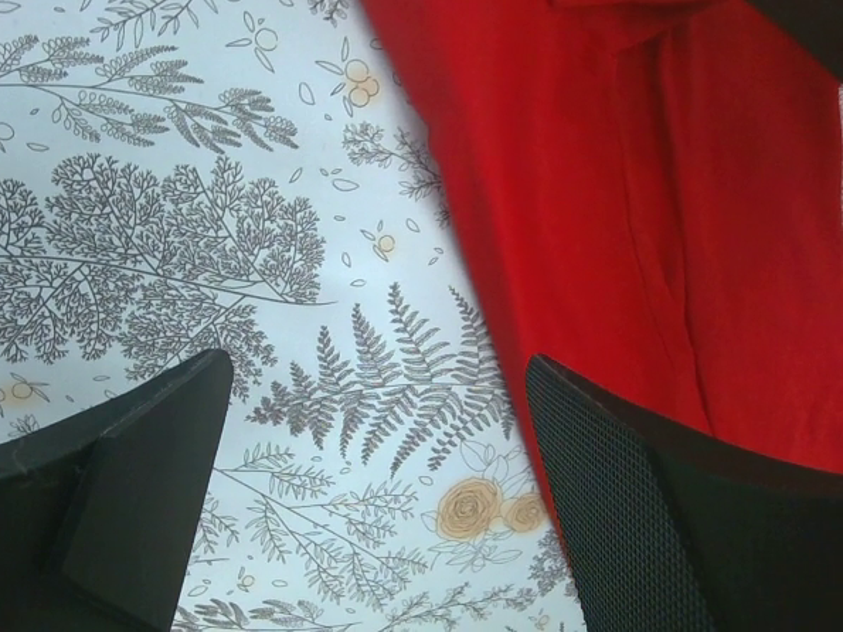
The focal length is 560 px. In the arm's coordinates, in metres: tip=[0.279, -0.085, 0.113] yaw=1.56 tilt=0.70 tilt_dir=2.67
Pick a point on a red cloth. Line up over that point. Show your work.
Red cloth: pixel (636, 135)
Spot straight below the gripper: (295, 284)
Gap right in the image ≈ 0.160 m
Gap up in the image ≈ 0.064 m
Image right, in the arm's axes = (cos(yaw), sin(yaw)) = (cos(1.56), sin(1.56)) = (0.011, 1.000)
Image up, in the arm's axes = (-sin(yaw), cos(yaw)) = (-1.000, 0.011)
Move = gap right × image right + gap up × image up = 0.160 × (0.011, 1.000) + 0.064 × (-1.000, 0.011) = (-0.062, 0.161) m
Target = tip + move = (0.279, -0.085) + (-0.062, 0.161) = (0.217, 0.076) m
Length of the move = √((-0.062)² + 0.161²) = 0.173 m
Lined up before the move (within 0.02 m)? 0.173 ≥ 0.02, so no
